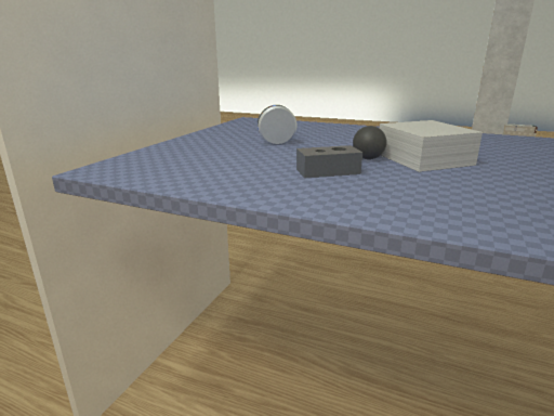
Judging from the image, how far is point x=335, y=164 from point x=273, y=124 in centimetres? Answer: 24.8
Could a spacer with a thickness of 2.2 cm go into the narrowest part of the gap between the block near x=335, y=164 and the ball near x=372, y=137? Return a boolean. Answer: True
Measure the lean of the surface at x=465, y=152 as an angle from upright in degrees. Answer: 0
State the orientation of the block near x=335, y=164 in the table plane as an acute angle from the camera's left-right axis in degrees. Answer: 12
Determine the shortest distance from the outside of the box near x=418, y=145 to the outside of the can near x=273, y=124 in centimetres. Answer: 18.1
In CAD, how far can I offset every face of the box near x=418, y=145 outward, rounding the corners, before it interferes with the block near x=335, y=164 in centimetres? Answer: 9.4
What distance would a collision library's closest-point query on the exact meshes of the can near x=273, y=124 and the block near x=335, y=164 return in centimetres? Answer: 18.4
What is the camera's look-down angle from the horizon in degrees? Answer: 22
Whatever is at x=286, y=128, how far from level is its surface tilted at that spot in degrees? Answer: 90
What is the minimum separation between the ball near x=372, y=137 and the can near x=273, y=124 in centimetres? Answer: 15.0
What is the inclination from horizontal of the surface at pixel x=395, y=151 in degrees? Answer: 90
